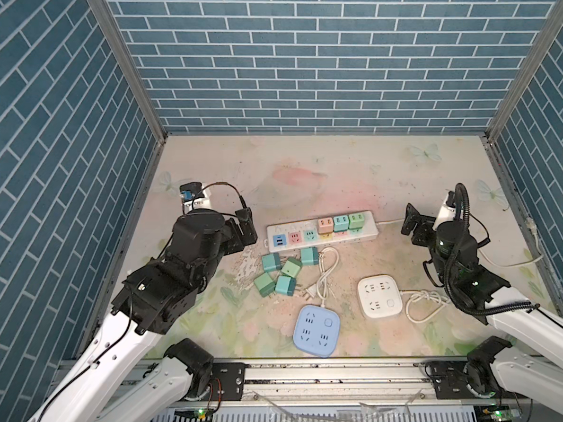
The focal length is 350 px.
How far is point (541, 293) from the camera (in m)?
0.887
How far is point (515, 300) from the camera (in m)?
0.569
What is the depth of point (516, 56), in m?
1.039
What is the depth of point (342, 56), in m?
1.038
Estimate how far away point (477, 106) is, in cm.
119.1
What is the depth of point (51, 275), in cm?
74.6
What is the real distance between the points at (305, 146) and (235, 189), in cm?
61.7
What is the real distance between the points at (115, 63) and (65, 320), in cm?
68.5
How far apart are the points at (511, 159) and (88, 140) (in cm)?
127.1
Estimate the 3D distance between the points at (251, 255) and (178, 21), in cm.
66.7
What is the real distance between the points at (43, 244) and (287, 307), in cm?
54.8
